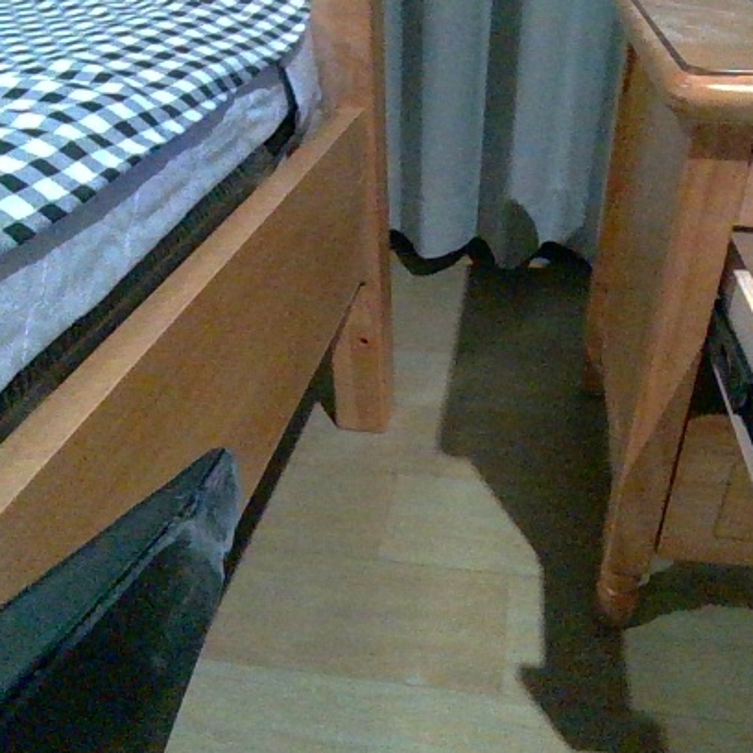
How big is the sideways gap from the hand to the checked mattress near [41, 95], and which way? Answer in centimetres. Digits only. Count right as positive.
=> -20.3
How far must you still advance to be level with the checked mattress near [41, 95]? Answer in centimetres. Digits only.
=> 26.9
